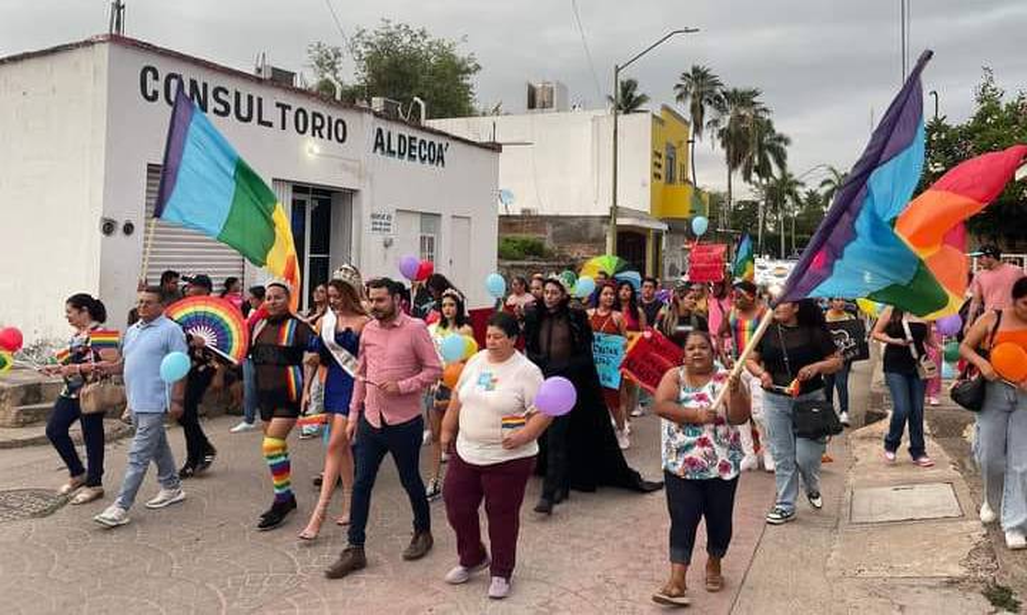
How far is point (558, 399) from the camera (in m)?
4.066
